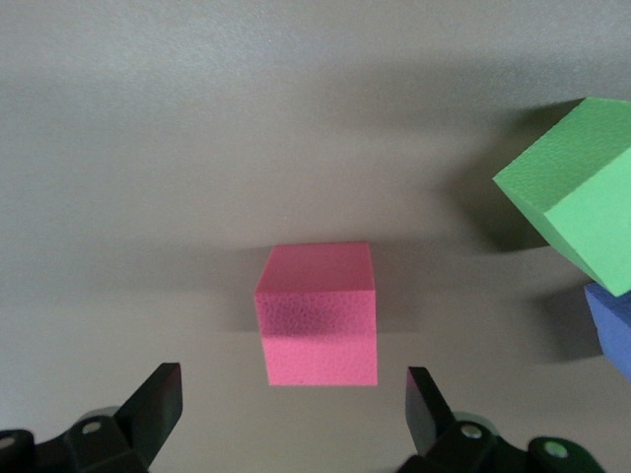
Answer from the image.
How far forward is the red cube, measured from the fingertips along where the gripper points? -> approximately 2.9 centimetres
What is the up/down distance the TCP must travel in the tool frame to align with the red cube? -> up: 2.4 centimetres
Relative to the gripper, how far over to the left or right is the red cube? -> right: 1.0 centimetres
